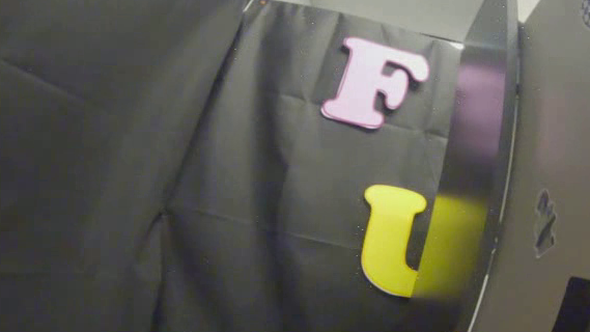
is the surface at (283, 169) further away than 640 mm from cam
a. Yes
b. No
a
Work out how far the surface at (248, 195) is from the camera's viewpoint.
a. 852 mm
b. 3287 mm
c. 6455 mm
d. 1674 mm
a
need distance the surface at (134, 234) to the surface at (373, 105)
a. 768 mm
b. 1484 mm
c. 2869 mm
a
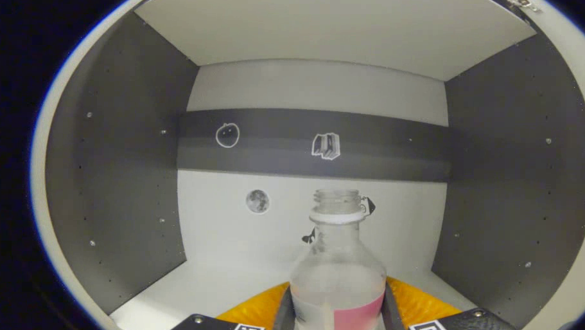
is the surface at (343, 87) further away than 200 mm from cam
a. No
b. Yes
b
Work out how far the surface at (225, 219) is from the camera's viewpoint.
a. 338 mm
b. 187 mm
a
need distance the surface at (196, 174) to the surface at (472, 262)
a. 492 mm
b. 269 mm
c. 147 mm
a
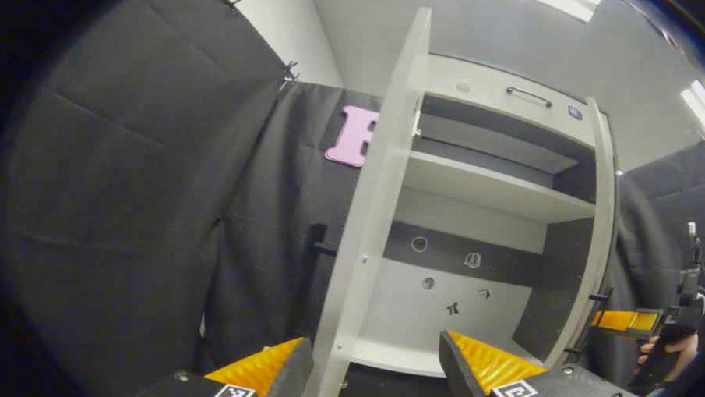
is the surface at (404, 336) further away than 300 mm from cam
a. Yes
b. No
a
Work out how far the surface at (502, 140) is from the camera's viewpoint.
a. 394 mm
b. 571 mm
b
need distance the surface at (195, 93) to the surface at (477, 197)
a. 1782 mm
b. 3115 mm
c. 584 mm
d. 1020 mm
d
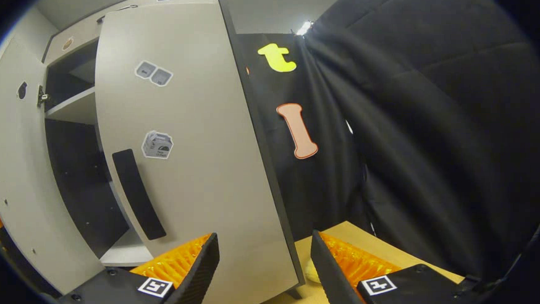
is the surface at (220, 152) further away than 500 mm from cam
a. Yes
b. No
b
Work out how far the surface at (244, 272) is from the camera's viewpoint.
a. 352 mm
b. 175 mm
a
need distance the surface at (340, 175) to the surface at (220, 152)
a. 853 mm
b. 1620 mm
a
